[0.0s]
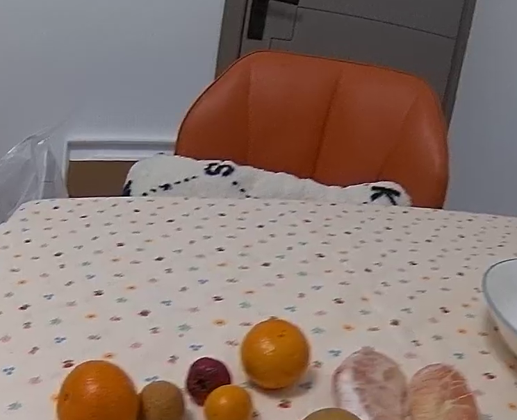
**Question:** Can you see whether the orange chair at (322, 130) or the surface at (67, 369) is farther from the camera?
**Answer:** The orange chair at (322, 130).

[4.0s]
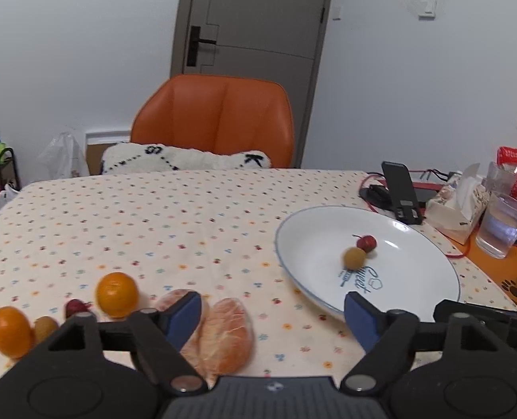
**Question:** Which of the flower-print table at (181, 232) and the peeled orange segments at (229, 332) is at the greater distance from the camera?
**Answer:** The flower-print table.

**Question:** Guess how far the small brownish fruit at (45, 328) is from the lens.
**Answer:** Approximately 0.17m.

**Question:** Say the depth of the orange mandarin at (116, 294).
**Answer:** Approximately 0.21m.

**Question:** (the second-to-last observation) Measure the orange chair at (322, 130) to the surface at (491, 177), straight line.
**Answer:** Approximately 0.93m.

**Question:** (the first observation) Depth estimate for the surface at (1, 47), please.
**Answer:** Approximately 1.55m.

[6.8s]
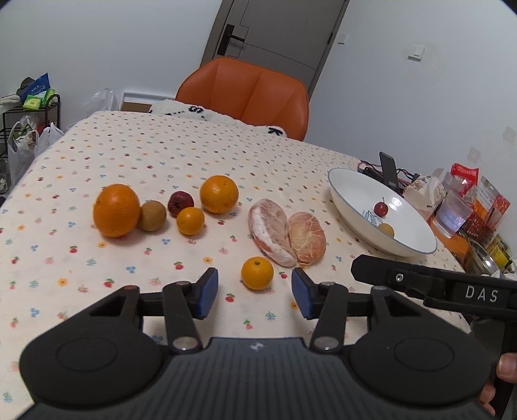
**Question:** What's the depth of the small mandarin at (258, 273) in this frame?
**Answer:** Approximately 0.17m.

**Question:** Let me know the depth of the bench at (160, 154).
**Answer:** Approximately 0.31m.

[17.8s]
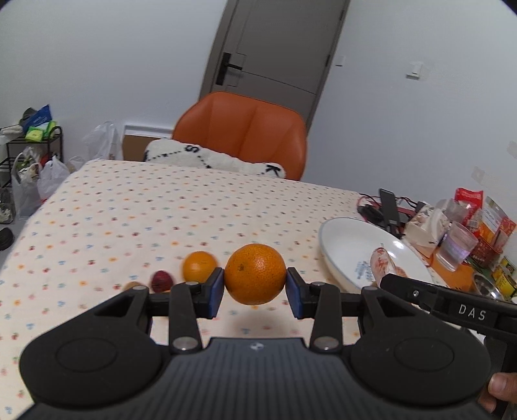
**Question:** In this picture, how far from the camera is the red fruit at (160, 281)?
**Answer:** Approximately 0.20m.

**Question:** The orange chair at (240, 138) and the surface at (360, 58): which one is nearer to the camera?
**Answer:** The orange chair at (240, 138).

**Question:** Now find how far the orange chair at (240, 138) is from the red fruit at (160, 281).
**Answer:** Approximately 0.72m.

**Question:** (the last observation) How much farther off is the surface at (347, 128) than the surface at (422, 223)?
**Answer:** Approximately 0.94m.

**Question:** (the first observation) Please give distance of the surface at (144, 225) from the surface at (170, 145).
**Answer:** Approximately 1.31m.

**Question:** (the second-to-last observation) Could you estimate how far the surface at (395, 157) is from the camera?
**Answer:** Approximately 1.05m.

